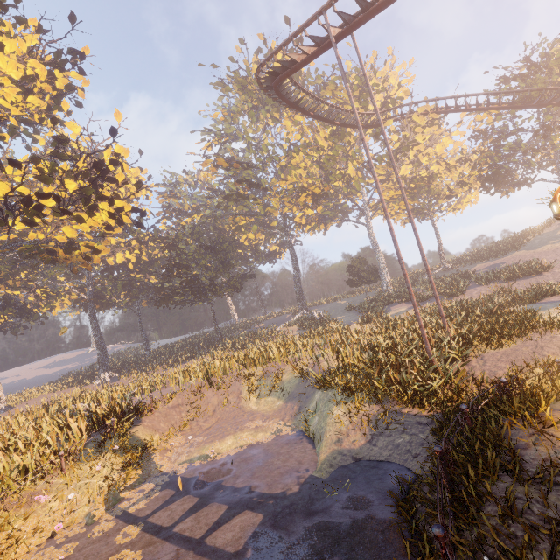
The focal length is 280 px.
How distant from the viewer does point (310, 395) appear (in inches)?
502

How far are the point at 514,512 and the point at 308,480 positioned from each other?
4987 millimetres

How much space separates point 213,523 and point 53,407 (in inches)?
713

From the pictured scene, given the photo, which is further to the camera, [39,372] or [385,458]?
[39,372]

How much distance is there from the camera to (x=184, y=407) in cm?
1466

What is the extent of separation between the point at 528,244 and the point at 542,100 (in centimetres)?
1764

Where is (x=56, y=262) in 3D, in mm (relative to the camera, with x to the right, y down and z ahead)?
(-21146, -1697, 26484)

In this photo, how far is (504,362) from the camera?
9.73 m

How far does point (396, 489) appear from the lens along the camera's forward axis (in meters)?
6.54

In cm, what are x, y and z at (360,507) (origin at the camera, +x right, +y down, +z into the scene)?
(179, 509, 626)

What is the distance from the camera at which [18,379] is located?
2475 inches

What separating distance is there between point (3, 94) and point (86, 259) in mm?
12467

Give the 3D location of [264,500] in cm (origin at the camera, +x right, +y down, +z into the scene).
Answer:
(-40, 578, 733)

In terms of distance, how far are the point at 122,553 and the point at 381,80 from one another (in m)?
48.9

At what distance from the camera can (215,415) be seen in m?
14.6

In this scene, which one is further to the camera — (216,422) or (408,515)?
(216,422)

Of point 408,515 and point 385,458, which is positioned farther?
point 385,458

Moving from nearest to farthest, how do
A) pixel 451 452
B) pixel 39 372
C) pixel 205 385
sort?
1. pixel 451 452
2. pixel 205 385
3. pixel 39 372

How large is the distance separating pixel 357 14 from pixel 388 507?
19.3 metres

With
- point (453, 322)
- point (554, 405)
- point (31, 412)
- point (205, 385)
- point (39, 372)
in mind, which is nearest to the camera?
point (554, 405)

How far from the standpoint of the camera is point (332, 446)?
8.73m

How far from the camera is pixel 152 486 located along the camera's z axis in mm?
9516

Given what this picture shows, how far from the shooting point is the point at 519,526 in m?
3.88
